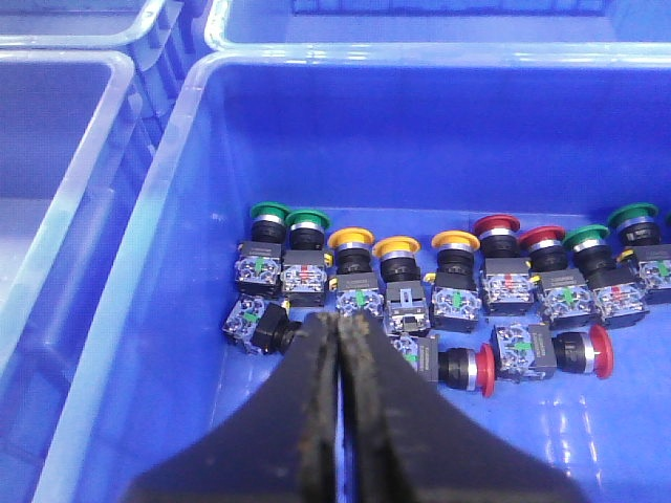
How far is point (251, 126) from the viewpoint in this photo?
39.0 cm

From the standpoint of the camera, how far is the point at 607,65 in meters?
0.339

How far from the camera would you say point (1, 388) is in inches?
9.16

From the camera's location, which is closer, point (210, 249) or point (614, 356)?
point (210, 249)

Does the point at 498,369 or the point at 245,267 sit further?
the point at 245,267

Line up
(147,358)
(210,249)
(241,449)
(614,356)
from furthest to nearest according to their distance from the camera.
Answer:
1. (614,356)
2. (210,249)
3. (147,358)
4. (241,449)

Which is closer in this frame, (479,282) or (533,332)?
(533,332)

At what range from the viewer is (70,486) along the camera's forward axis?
0.201m

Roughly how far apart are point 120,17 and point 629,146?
59.4 centimetres

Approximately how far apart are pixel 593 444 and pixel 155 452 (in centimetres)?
28.1

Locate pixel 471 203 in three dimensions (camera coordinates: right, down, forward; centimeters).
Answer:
(11.8, -2.1, 45.1)

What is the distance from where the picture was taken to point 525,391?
373 mm

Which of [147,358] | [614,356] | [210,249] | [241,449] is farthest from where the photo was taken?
[614,356]

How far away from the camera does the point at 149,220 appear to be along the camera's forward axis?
27.3cm

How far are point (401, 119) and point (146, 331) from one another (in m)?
0.229

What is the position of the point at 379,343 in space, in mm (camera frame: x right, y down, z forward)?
(8, 23, 101)

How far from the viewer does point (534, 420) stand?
1.185ft

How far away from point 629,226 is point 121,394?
387 mm

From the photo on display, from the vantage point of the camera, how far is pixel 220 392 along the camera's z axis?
0.375 metres

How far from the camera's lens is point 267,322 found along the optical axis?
37.6 centimetres

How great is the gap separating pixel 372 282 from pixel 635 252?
20.6 centimetres

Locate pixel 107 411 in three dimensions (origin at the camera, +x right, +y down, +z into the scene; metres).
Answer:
(-0.100, 0.080, 0.226)

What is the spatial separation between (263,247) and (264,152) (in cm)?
7.7
